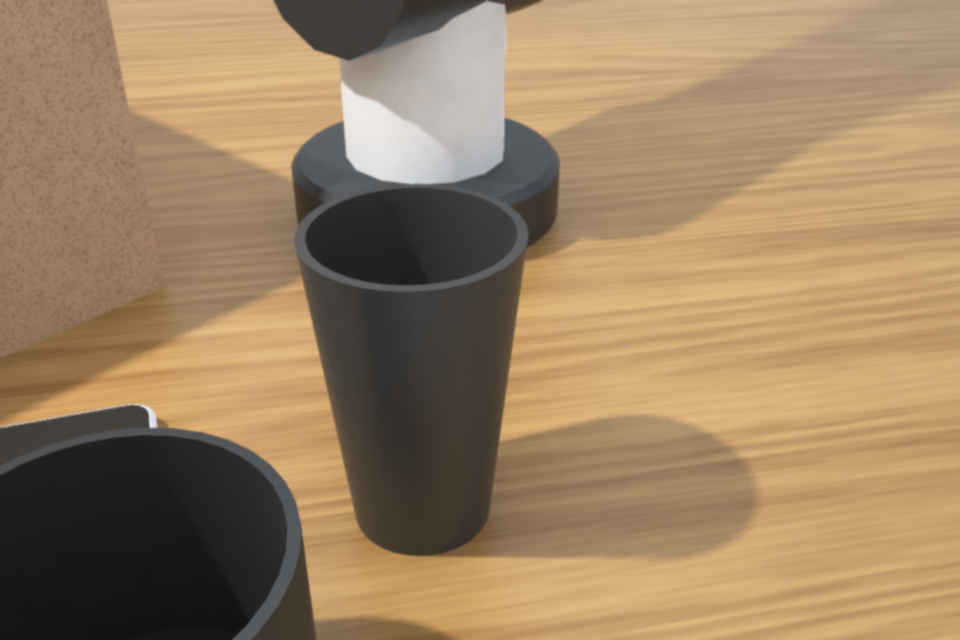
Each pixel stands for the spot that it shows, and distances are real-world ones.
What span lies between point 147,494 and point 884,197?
0.437 metres

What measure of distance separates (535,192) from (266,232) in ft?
0.466

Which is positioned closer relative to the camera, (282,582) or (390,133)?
(282,582)

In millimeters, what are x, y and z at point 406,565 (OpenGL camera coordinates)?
(-23, -77, -300)

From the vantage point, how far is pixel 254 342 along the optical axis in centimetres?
40.6

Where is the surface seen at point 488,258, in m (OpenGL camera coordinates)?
(0.003, 0.019, -0.291)

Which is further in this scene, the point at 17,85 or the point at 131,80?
the point at 131,80

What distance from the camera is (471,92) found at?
444 mm

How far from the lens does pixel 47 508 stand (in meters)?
0.237

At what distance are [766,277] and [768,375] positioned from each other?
82mm

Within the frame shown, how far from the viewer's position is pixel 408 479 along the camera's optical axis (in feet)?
0.924

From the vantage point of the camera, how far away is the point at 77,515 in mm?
243

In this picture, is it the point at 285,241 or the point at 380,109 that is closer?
the point at 380,109

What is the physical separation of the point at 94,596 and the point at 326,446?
0.107 m

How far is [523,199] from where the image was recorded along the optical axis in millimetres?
454

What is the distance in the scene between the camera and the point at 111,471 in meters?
0.240

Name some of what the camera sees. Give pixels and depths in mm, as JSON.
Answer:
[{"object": "cup", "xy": [415, 351], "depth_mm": 252}]

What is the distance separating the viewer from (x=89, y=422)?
347 millimetres
